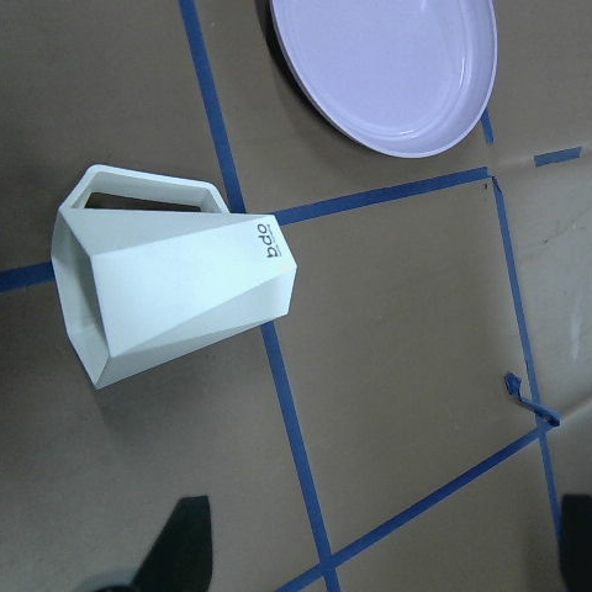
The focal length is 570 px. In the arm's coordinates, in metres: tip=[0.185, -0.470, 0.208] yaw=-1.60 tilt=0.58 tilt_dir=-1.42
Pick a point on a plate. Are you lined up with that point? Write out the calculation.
Plate: at (396, 70)
Where the gripper would land: (171, 395)
Error right in the picture: about 0.169 m
Error up in the picture: about 0.225 m
Picture right, in the arm's axes = (cos(yaw), sin(yaw)) = (cos(-1.60), sin(-1.60)) = (-0.029, -1.000)
Picture up, in the arm's axes = (-sin(yaw), cos(yaw)) = (1.000, -0.029)
Move = error right * picture right + error up * picture up = 0.169 * (-0.029, -1.000) + 0.225 * (1.000, -0.029) = (0.220, -0.176) m
Target = tip + move = (0.185, -0.470) + (0.220, -0.176) = (0.405, -0.646) m
Length of the move = sqrt(0.220^2 + (-0.176)^2) = 0.282 m
Lined up (within 0.02 m)? 0.282 >= 0.02, so no
